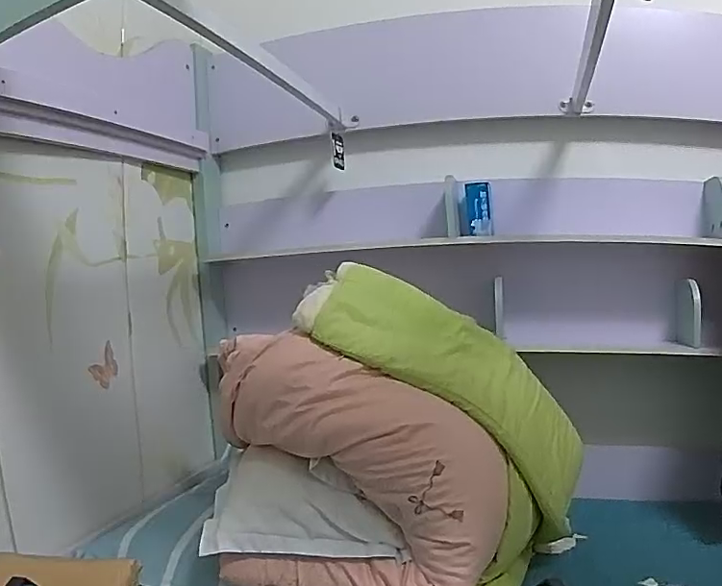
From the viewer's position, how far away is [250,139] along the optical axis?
4.987 feet

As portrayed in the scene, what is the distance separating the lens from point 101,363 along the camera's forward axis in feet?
3.614

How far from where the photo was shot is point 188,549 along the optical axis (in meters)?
0.962

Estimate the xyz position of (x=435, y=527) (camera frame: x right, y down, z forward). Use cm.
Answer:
(11.8, 34.3, 82.4)

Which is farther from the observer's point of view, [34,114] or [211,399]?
[211,399]

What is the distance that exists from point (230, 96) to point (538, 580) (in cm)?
137.5

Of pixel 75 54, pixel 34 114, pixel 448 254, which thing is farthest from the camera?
pixel 448 254

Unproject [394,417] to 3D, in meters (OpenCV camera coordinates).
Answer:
(0.053, 0.189, 0.892)

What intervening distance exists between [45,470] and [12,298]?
0.320 metres

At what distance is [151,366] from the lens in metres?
1.268

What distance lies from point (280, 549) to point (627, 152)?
3.836ft

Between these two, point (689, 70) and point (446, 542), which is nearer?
point (446, 542)

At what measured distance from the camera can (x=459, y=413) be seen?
2.998 feet

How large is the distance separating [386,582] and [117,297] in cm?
79.3

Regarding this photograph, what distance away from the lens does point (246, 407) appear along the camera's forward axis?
0.986 metres

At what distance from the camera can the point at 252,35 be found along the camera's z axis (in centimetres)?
153.9

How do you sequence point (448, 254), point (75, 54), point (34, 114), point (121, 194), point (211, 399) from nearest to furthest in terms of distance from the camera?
1. point (34, 114)
2. point (75, 54)
3. point (121, 194)
4. point (448, 254)
5. point (211, 399)

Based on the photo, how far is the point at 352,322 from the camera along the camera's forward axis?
1.006 meters

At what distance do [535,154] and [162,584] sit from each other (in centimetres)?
124.8

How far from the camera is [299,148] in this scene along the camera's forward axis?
1.528 metres

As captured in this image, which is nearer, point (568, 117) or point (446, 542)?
point (446, 542)

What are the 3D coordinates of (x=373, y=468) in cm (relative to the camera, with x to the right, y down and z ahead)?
(2.2, 26.6, 87.4)

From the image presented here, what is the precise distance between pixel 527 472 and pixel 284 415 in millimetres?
418
